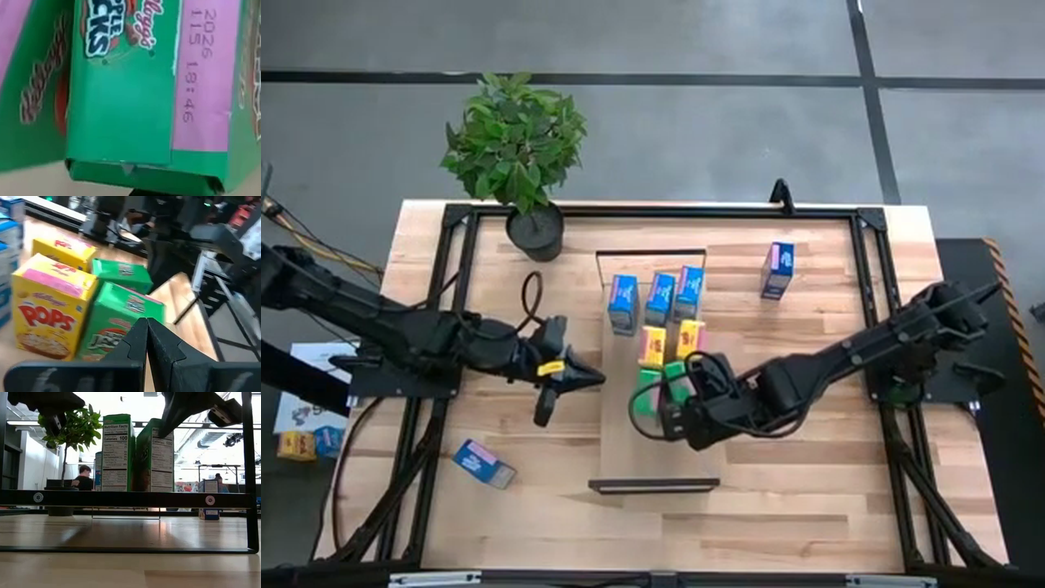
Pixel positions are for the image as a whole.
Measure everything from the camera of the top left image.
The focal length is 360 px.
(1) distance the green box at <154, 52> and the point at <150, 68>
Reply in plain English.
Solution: Around 4 millimeters.
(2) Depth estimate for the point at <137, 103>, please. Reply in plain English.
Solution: The depth is 78 millimeters.
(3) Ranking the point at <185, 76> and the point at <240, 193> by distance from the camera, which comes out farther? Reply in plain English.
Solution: The point at <240, 193> is deeper.
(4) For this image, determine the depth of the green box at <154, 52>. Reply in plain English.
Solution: I'd say 78 millimeters.
